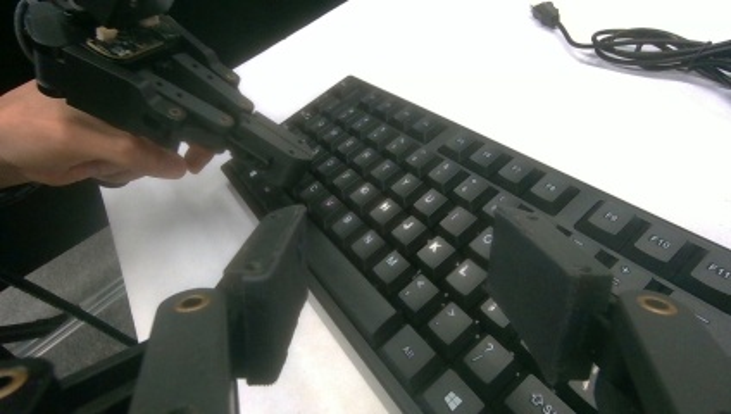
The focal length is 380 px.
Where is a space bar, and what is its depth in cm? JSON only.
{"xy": [371, 314], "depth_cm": 16.2}
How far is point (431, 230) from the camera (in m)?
0.185
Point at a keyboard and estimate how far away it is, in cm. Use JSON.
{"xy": [407, 185], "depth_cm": 20.2}
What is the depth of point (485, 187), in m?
0.185
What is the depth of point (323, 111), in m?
0.279
